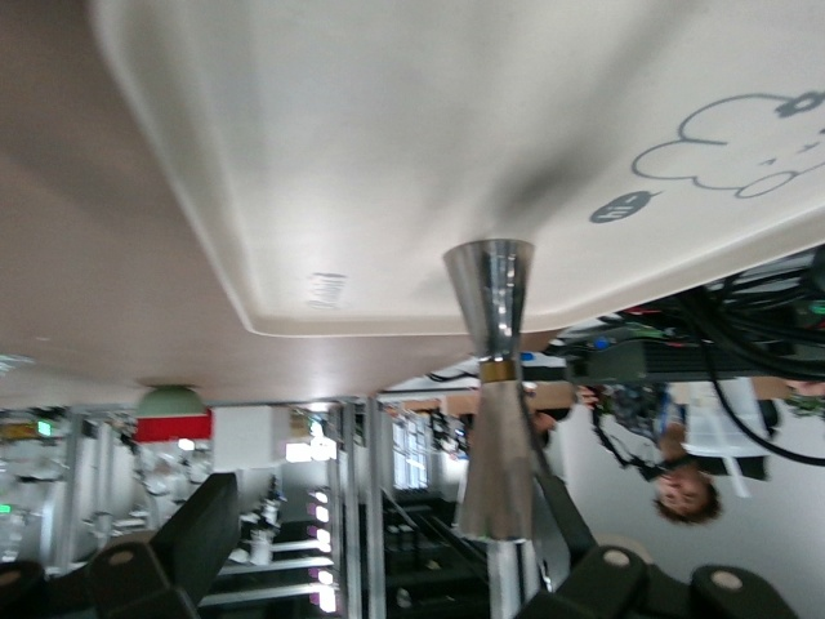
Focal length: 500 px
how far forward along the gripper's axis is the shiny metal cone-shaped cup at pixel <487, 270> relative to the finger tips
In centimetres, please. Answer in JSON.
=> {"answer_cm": 5.2}
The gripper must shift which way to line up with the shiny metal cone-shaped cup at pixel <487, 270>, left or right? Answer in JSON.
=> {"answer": "right"}
